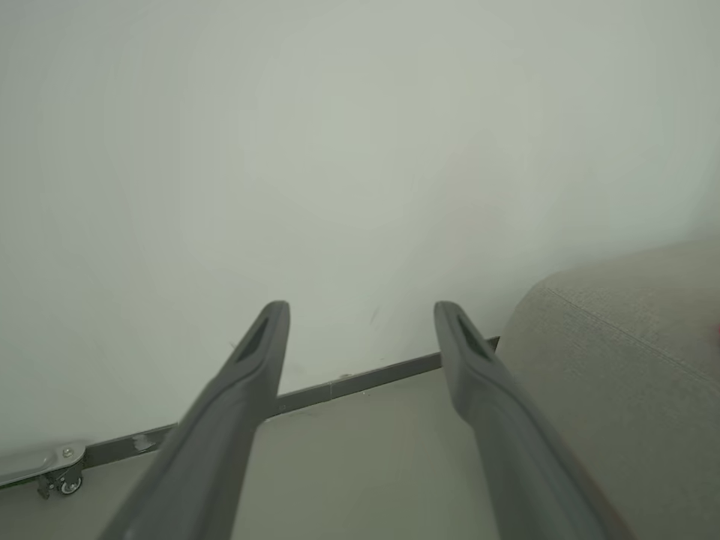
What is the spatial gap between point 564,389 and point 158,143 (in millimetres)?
649

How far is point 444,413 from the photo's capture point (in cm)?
74.0

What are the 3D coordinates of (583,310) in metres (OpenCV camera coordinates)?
(0.298, 0.055, 0.470)

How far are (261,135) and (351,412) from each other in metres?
0.550

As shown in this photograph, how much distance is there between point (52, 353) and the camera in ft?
1.824

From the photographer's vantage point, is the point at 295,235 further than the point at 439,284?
No

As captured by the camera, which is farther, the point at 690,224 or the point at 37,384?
the point at 690,224

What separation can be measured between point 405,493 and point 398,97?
0.651 metres

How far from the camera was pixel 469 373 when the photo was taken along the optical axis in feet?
0.256

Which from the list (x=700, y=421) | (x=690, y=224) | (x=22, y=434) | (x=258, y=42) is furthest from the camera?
(x=690, y=224)

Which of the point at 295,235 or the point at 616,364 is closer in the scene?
the point at 616,364

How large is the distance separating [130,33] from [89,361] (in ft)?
1.591

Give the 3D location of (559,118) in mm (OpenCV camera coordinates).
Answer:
(386, -294, 696)

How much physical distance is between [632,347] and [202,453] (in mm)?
491

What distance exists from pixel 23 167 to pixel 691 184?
1385mm

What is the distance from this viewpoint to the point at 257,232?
0.599m

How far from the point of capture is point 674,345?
1.236ft

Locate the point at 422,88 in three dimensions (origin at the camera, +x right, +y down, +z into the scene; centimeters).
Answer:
(10.1, -29.3, 59.3)

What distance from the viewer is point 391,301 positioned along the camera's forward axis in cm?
74.1

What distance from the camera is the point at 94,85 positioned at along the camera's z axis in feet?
1.514

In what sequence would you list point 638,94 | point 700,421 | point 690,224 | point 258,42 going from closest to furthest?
point 700,421 → point 258,42 → point 638,94 → point 690,224

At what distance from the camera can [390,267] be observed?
2.328ft

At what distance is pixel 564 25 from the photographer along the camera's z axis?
618 millimetres
